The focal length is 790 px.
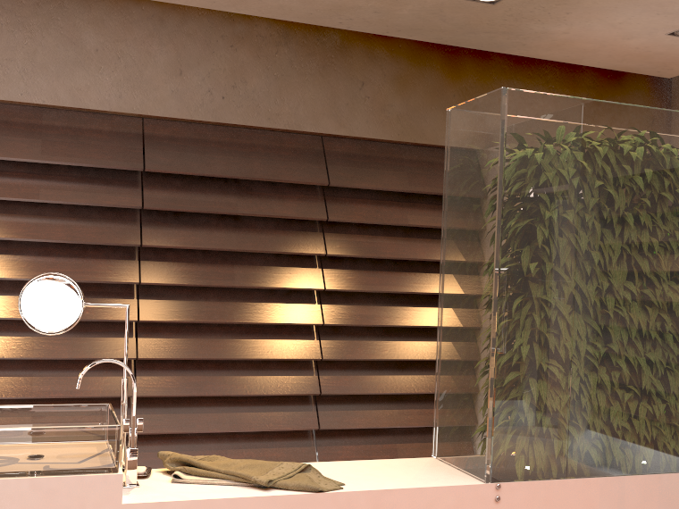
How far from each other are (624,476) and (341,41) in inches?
110

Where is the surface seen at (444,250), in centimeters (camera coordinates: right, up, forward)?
(36, 1, 271)

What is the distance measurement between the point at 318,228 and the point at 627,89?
2252mm

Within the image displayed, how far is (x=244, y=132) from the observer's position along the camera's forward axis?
429 cm

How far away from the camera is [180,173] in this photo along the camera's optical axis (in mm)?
4033

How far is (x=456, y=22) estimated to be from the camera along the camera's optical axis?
3989 mm

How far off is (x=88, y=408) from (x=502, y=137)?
1.48m

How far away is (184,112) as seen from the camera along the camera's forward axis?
411 centimetres

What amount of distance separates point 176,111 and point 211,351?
4.11 feet

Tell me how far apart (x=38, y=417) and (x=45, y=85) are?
215 cm

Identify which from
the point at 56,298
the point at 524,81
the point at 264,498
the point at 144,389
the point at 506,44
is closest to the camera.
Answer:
the point at 264,498

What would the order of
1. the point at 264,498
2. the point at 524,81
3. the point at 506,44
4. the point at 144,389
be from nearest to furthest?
the point at 264,498, the point at 144,389, the point at 506,44, the point at 524,81

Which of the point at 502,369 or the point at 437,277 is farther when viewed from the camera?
the point at 437,277

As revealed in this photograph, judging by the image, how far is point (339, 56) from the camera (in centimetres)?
441

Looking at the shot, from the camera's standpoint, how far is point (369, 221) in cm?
438

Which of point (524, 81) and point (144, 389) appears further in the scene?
point (524, 81)

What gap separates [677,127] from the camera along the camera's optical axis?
2.64 m

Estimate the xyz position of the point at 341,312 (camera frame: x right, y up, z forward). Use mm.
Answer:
(12, -318, 4351)

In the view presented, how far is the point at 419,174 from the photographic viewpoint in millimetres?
4549

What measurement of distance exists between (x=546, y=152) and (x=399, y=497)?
114 cm

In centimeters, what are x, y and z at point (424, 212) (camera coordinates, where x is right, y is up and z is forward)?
(49, 24, 455)

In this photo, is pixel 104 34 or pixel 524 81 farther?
pixel 524 81

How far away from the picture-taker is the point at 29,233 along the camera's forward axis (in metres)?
3.78
